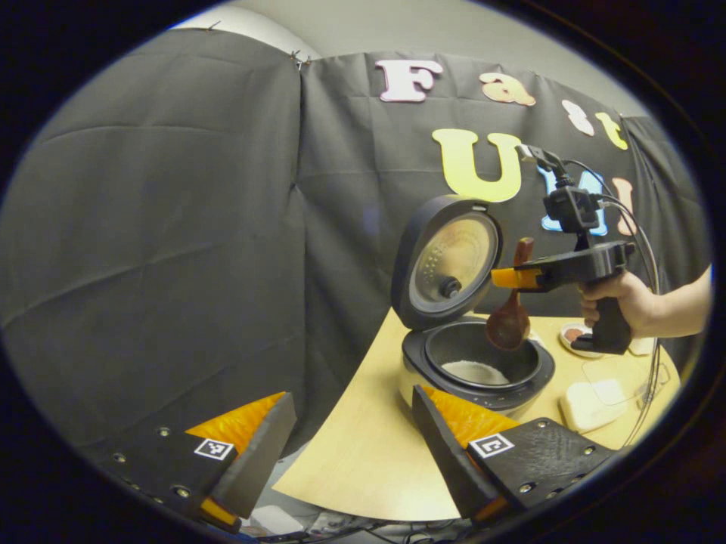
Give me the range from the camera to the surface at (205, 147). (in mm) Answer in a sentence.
The distance between the lens and the surface at (205, 147) is 473 millimeters.
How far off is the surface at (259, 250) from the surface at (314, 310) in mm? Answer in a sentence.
Going straight from the surface at (314, 310) to the surface at (259, 250) covers 413 millimeters.
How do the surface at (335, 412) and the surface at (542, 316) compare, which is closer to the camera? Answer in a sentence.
Of the surface at (335, 412) and the surface at (542, 316), the shallower in depth is the surface at (335, 412).
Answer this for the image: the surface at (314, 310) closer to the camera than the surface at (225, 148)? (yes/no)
no
